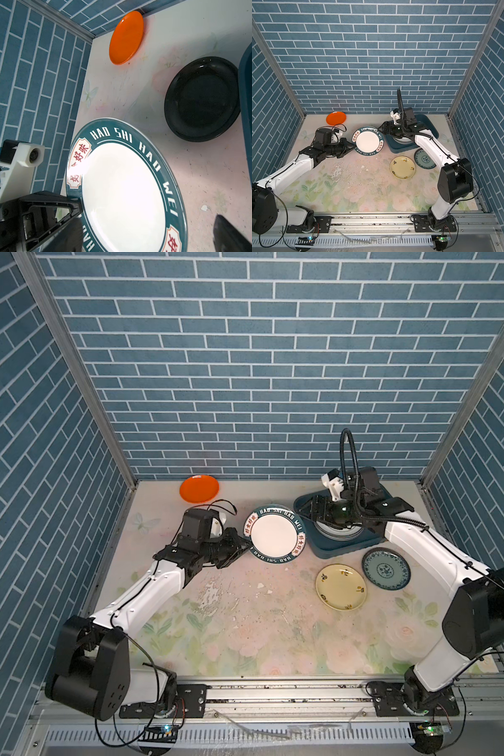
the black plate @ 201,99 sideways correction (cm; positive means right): 11
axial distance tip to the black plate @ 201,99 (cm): 24
